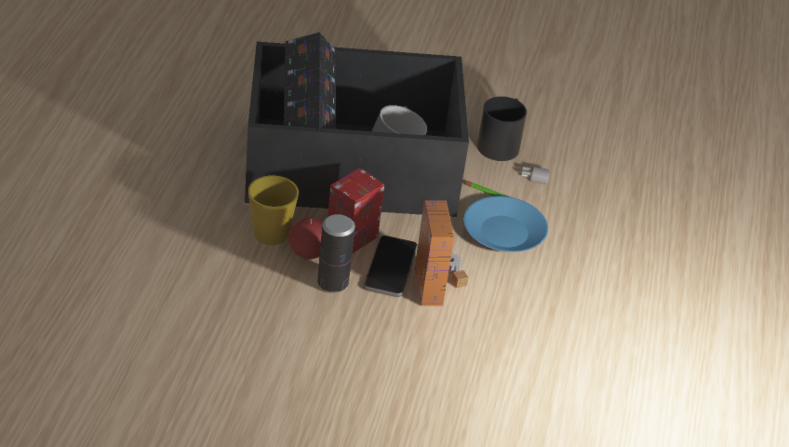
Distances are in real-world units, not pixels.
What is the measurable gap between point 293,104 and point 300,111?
21mm

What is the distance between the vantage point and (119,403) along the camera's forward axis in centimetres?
223.1

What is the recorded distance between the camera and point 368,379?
2.32 m

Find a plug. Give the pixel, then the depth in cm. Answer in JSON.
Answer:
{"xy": [537, 174], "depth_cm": 272.0}

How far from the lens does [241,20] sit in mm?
3052

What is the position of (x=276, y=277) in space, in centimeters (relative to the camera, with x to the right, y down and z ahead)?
(-19.8, 9.2, 247.4)

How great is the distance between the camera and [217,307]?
240.7 centimetres

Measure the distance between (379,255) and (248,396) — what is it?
390 mm

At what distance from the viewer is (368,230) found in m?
2.54

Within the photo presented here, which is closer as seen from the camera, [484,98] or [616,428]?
[616,428]

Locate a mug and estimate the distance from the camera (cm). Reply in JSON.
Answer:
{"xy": [501, 128], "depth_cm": 272.7}

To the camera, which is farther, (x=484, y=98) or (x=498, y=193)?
(x=484, y=98)

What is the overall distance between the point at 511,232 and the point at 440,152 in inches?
8.00

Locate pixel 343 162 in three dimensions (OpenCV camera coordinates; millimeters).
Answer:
(-88, -106, 2555)

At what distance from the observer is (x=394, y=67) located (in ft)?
8.95

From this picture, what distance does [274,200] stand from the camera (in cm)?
255.1

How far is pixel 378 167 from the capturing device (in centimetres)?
256.2

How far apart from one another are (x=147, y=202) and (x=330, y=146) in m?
0.34

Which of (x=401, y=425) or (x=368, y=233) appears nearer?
(x=401, y=425)
